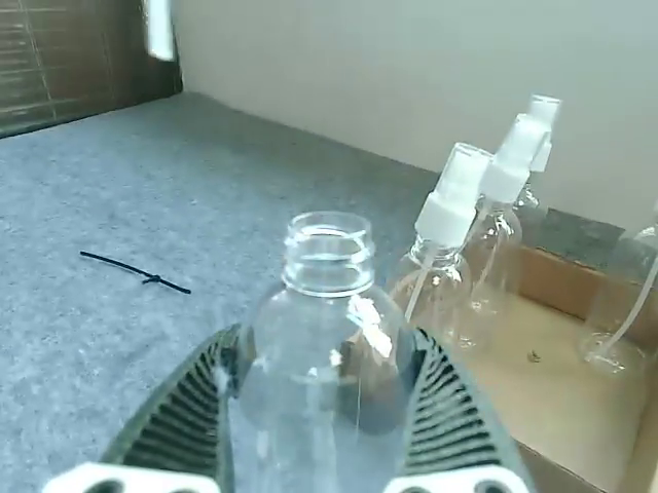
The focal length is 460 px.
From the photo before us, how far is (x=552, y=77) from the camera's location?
413mm

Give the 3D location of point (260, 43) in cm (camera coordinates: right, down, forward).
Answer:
(-10.3, -26.3, 60.0)

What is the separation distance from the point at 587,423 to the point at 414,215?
233 mm

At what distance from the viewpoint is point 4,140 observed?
0.560 metres

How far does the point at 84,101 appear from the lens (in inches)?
25.21

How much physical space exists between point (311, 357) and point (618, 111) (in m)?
0.401

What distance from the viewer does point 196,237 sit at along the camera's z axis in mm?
395

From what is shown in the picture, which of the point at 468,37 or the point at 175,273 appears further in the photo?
the point at 468,37

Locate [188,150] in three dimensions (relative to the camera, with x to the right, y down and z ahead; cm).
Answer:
(-17.9, -11.4, 54.7)

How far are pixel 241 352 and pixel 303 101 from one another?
528mm

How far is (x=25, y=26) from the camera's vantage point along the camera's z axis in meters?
0.551

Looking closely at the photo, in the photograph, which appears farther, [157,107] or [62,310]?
[157,107]

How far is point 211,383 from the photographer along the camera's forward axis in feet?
0.330

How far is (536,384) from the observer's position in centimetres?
27.3

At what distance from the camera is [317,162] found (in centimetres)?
52.7

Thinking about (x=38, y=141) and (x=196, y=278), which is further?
(x=38, y=141)

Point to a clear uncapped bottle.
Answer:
(327, 338)

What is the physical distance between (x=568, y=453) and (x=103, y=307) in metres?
0.298
